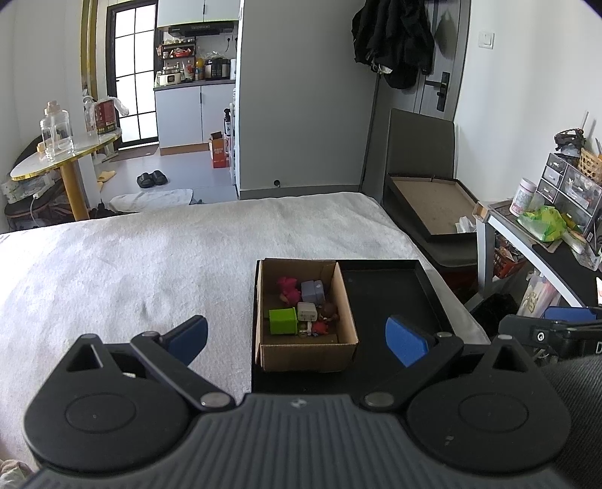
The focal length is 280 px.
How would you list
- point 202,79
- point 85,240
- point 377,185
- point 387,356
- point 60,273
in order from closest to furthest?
1. point 387,356
2. point 60,273
3. point 85,240
4. point 377,185
5. point 202,79

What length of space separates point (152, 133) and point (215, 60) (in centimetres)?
112.2

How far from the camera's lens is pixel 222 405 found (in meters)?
0.056

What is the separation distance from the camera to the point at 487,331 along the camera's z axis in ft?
2.547

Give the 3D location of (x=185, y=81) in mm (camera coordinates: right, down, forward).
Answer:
(-1100, -1669, 2237)

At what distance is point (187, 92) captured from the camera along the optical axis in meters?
2.232

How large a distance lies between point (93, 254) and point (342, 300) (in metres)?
0.680

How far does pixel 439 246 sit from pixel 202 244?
2.307ft

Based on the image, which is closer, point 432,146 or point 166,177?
point 432,146

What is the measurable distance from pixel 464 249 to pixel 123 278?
999 millimetres

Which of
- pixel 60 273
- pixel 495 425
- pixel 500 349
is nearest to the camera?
pixel 495 425

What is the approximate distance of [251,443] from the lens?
45 millimetres

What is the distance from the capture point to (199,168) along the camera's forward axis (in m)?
2.265

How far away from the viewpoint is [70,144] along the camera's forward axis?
67.9cm

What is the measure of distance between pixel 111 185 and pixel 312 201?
77.49 inches

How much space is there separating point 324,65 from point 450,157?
0.951m

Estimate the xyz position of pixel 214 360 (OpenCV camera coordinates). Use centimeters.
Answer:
(-14.2, 19.1, 44.2)

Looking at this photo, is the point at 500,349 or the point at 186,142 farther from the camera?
the point at 186,142

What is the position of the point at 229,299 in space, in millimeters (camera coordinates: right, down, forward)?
(-138, 102, 562)

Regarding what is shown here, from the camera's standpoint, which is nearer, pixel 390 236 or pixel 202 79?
pixel 390 236

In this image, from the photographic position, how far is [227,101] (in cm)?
239.3

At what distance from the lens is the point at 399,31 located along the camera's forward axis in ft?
3.346

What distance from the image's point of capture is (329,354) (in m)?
0.396
